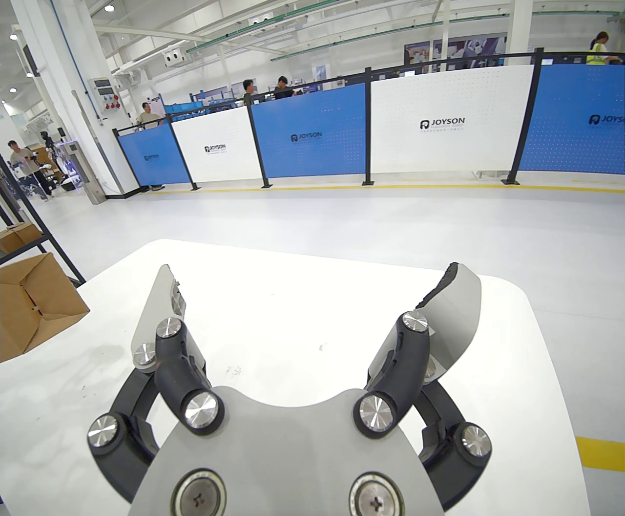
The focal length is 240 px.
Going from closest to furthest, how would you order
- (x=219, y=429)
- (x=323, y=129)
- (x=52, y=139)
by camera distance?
(x=219, y=429) → (x=323, y=129) → (x=52, y=139)

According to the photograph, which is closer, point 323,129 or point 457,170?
point 457,170

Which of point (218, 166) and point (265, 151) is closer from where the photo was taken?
point (265, 151)

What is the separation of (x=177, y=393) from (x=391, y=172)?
2909 mm

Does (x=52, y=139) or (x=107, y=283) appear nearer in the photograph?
(x=107, y=283)

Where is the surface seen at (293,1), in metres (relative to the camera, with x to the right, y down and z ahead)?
(0.062, -4.008, 3.371)

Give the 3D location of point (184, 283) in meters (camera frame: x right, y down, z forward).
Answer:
(-0.263, 0.067, 0.578)

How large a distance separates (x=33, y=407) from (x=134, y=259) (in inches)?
17.65

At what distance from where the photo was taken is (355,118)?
7.897 feet

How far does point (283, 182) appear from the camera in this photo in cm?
326.6

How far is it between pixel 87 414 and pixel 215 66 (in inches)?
233.13

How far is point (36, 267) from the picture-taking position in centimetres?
25.0

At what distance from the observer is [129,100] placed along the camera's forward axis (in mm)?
4839

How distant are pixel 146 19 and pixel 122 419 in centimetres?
658.7

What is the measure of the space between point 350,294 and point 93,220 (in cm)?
416.5

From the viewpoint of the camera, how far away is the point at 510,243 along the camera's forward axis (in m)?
1.437

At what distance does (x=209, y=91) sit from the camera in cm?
475.9

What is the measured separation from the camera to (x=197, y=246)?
0.727m

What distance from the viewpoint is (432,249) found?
5.026ft

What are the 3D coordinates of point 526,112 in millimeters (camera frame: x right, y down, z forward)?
(2074, -1262, 1787)

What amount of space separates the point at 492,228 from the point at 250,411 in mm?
2143

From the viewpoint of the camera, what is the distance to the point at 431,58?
3.252 meters

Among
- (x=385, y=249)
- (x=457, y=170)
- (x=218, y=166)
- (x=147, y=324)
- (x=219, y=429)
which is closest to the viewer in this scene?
(x=219, y=429)
